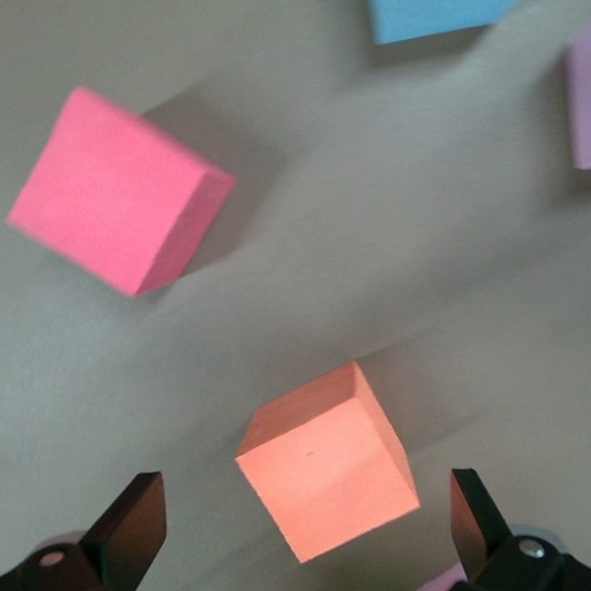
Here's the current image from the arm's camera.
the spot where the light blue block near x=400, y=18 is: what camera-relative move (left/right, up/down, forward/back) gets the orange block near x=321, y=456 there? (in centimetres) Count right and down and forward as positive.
(3.4, -19.0, -0.3)
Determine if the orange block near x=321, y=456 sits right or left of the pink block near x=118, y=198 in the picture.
right
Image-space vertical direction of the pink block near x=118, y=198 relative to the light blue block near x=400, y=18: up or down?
down
